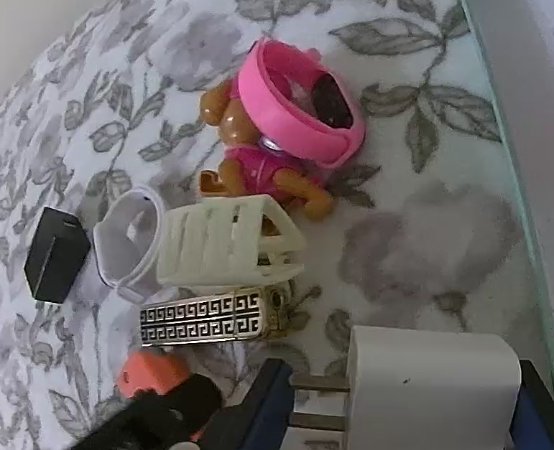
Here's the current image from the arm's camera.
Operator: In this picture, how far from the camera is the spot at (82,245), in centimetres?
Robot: 27.4 centimetres.
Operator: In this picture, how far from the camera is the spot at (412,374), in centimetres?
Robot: 9.5 centimetres.
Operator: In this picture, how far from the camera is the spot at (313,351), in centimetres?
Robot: 16.9 centimetres.
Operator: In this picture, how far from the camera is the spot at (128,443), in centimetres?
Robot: 11.0 centimetres.
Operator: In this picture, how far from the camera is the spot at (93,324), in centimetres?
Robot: 25.7 centimetres.
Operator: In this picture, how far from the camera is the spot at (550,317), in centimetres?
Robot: 11.3 centimetres.
